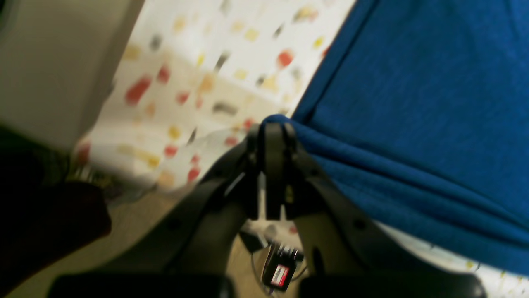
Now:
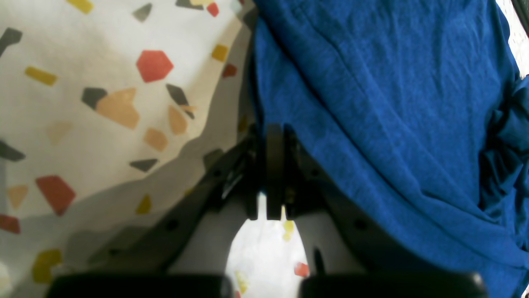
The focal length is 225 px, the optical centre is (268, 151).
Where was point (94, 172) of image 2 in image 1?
[263, 119]
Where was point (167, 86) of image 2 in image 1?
[291, 71]
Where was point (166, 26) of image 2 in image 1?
[289, 38]
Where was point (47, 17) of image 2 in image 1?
[241, 49]
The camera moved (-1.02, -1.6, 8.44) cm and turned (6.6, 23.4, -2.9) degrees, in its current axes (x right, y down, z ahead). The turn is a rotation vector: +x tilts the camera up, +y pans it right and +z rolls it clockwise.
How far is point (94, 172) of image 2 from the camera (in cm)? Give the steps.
Same point in image 1: (263, 119)
Lens distortion: small
Corrected for the turn = (263, 119) rotated by (-6.6, -23.4, 2.9) degrees = (166, 141)
Shift in x = 166 - 94 = 72 px
Pixels from centre = 166 - 268 = -102 px
Depth = (focal length × move right - pixels from centre × move ahead) / shift = (225 × (-1.02) - (-102) × 8.44) / 72 = (-229.5 - (-860.88)) / 72 = 631.38 / 72 = 8.8 cm
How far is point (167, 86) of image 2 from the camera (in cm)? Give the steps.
Same point in image 1: (291, 71)
Lens distortion: small
Corrected for the turn = (291, 71) rotated by (-6.6, -23.4, 2.9) degrees = (201, 96)
Shift in x = 201 - 167 = 34 px
Pixels from centre = 201 - 268 = -67 px
Depth = (focal length × move right - pixels from centre × move ahead) / shift = (225 × (-1.02) - (-67) × 8.44) / 34 = (-229.5 - (-565.48)) / 34 = 335.98 / 34 = 9.9 cm
